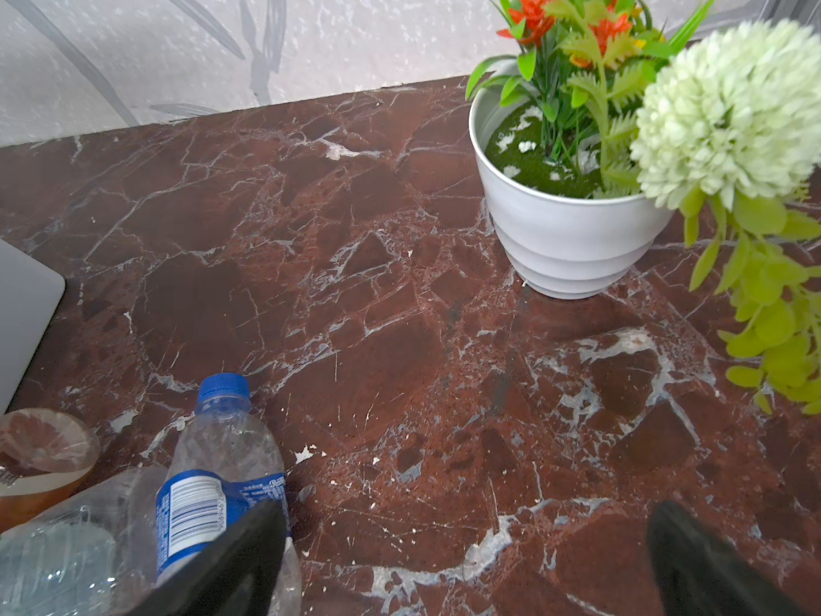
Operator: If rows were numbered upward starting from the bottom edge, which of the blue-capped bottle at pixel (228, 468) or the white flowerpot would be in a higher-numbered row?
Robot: the white flowerpot
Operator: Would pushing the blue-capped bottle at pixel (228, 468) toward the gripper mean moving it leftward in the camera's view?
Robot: no
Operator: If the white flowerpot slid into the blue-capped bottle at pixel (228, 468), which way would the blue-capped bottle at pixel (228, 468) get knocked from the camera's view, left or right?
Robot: left
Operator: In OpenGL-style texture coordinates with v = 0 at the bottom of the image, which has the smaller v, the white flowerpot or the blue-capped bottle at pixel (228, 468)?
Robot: the blue-capped bottle
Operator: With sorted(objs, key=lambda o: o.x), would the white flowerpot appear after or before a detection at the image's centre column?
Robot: after
